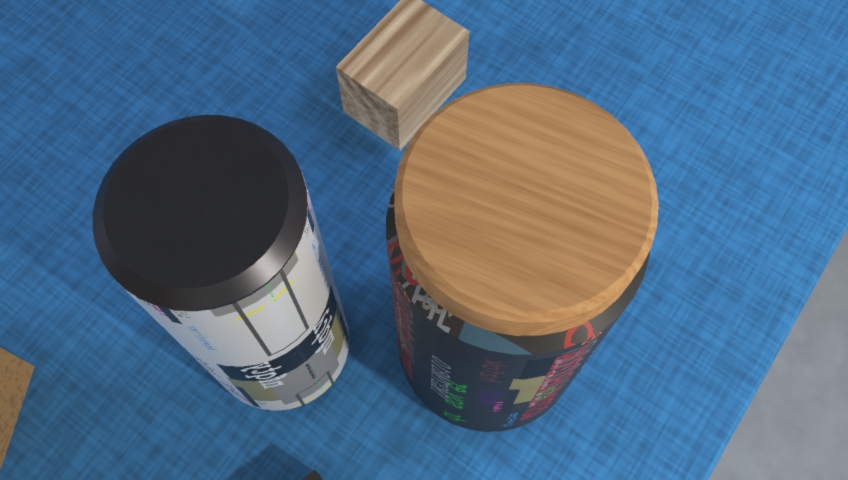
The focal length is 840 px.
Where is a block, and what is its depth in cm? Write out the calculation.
Location: (403, 71)
Edge pixels: (357, 120), (449, 18)
Size in pixels = √((449 − 357)² + (120 − 18)²) = 137 px
Actual size ≈ 5.7 cm
Depth = focal length × actual size ÷ size in pixels = 840 × 5.7 ÷ 137 = 34.9 cm
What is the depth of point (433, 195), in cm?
19.9
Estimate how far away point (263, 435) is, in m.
0.316
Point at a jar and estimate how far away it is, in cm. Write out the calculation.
Location: (514, 249)
Edge pixels: (386, 226), (637, 289)
Size in pixels = √((637 − 386)² + (289 − 226)²) = 259 px
Actual size ≈ 6.5 cm
Depth = focal length × actual size ÷ size in pixels = 840 × 6.5 ÷ 259 = 21.1 cm
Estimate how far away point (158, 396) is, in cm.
32.1
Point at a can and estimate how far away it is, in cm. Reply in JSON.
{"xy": [226, 256], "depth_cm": 19.9}
